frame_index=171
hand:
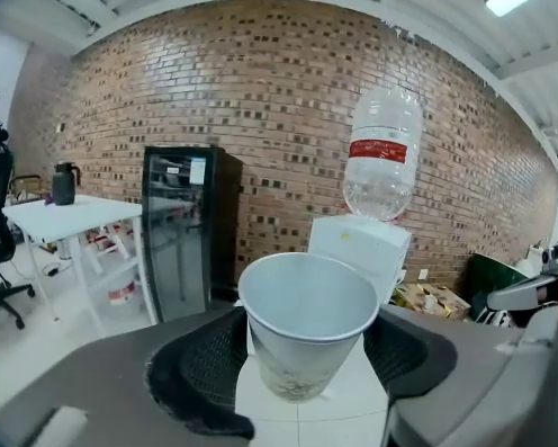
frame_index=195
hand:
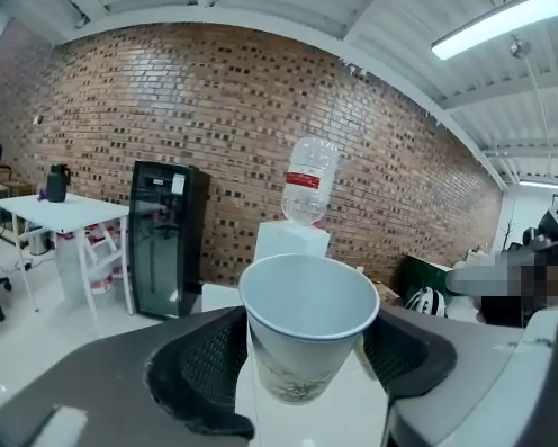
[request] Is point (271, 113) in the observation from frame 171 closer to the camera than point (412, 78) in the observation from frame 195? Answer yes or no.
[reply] Yes
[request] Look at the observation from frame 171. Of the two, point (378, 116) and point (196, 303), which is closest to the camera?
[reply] Point (378, 116)
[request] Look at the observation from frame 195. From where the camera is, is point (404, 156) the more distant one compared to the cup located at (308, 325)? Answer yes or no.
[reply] Yes
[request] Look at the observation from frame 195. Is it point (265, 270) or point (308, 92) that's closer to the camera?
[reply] Point (265, 270)
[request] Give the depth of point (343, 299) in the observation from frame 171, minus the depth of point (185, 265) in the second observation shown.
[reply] -86.5 cm
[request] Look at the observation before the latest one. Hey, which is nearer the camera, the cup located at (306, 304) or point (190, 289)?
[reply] The cup located at (306, 304)
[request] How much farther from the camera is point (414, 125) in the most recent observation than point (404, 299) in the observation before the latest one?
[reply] 44.3 cm
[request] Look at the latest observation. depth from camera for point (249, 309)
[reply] 6.8 cm
